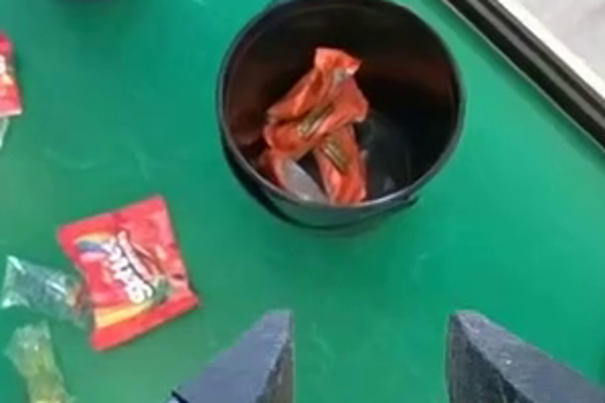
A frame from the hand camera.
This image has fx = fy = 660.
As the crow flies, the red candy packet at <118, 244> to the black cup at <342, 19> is 22.0 cm.
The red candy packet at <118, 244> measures 6.6 cm across.
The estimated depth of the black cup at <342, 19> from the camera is 42.6 cm.
